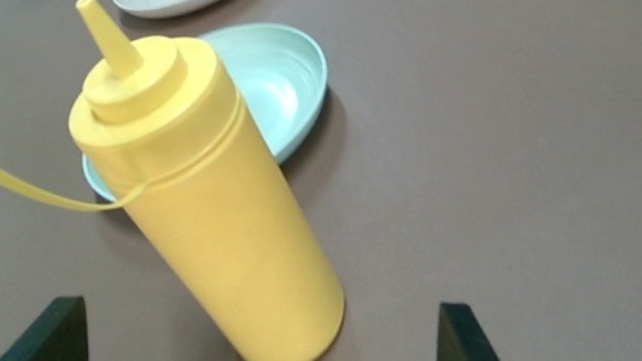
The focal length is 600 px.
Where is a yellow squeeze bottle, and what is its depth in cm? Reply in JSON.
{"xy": [161, 122], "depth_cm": 18.3}
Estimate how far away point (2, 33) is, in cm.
77.3
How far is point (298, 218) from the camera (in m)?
0.253
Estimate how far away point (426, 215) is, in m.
0.341
